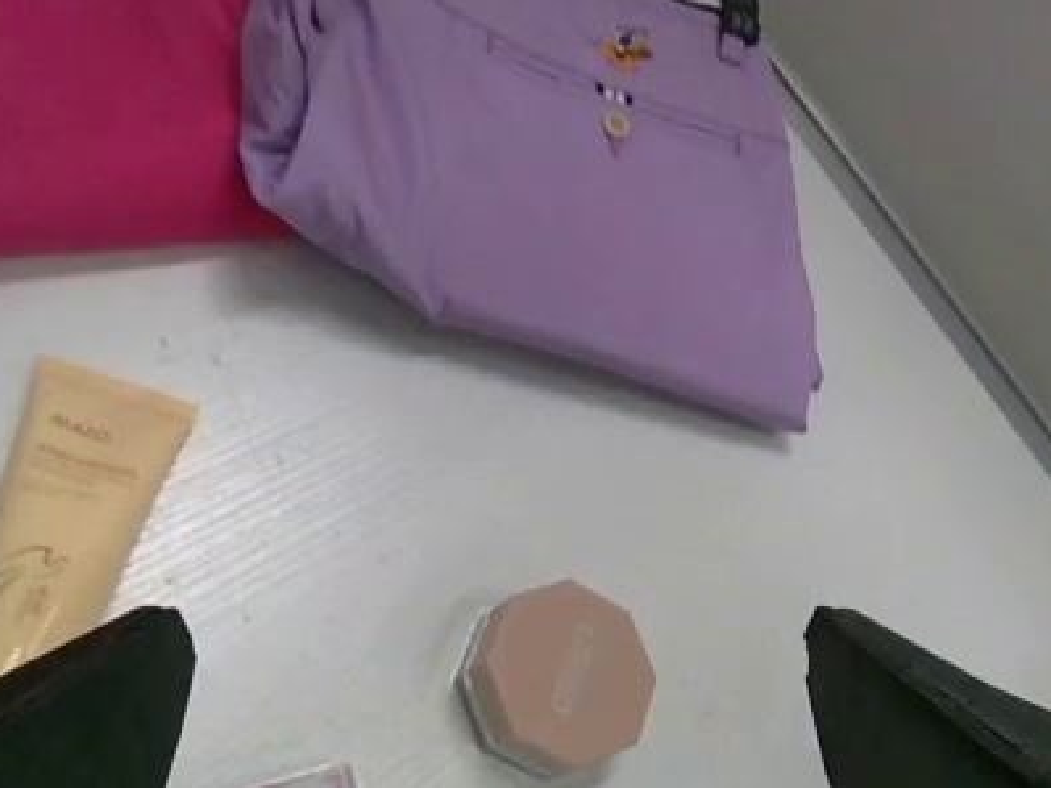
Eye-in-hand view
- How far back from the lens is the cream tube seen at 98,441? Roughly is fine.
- Depth: 33 cm.
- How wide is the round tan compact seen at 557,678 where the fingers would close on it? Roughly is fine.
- The round tan compact seen at 557,678: about 7 cm.
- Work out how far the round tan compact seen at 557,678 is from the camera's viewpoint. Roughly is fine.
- Somewhere near 35 cm.
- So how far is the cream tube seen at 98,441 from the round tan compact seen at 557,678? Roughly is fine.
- approx 17 cm
